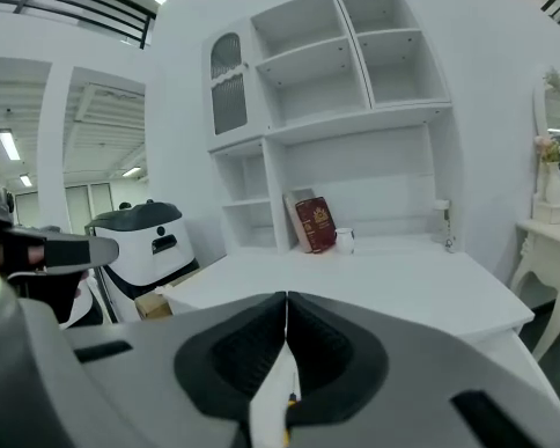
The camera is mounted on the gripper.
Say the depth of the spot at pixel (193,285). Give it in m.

It's roughly 0.598 m from the lens.

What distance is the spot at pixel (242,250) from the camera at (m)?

0.909 m or so.

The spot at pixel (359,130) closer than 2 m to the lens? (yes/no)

Yes.

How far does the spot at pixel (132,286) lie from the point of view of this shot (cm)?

About 74.9 cm.

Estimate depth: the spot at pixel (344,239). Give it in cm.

Approximately 64.8 cm.

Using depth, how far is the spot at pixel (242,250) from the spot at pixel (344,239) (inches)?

It comes to 20.5 in.

